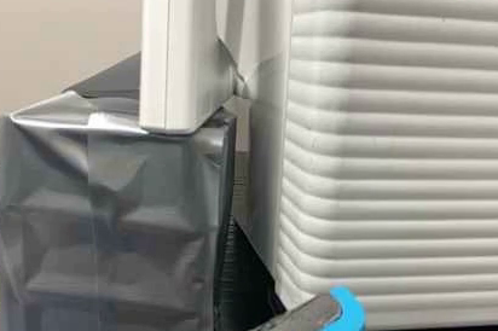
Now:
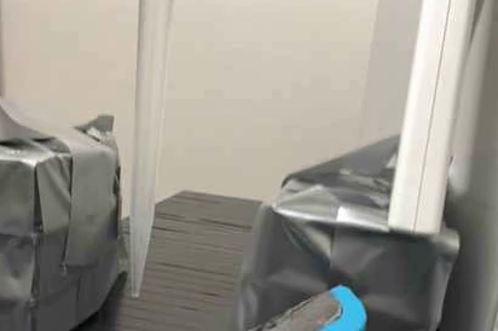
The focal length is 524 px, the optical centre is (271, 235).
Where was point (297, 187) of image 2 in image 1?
[57, 99]
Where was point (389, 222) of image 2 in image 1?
[141, 123]
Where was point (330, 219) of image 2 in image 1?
[80, 126]
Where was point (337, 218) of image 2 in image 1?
[88, 124]
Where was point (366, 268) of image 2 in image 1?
[132, 179]
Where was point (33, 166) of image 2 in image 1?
out of view
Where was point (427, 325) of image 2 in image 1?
[206, 233]
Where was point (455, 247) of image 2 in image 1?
[218, 146]
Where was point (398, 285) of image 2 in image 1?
[168, 194]
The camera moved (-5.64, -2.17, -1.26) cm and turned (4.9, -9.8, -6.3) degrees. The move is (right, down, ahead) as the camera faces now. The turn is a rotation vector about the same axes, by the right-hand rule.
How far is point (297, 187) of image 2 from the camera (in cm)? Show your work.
In image 1: (57, 99)
Lens distortion: small
Without the rotation = (57, 99) rotated by (-4.9, 9.8, 6.3) degrees = (171, 135)
Shift in x = 171 - 297 = -126 px
Pixels from centre = 171 - 271 = -100 px
Depth = (focal length * move right - pixels from centre * move ahead) / shift = (524 * (-5.64) - (-100) * (-1.26)) / (-126) = (-2955.36 - 126) / (-126) = -3081.36 / (-126) = 24.5 cm
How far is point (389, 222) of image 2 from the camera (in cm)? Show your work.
In image 1: (141, 123)
Lens distortion: small
Without the rotation = (141, 123) rotated by (-4.9, 9.8, 6.3) degrees = (244, 163)
Shift in x = 244 - 389 = -145 px
Pixels from centre = 244 - 271 = -27 px
Depth = (focal length * move right - pixels from centre * move ahead) / shift = (524 * (-5.64) - (-27) * (-1.26)) / (-145) = (-2955.36 - 34.02) / (-145) = -2989.38 / (-145) = 20.6 cm
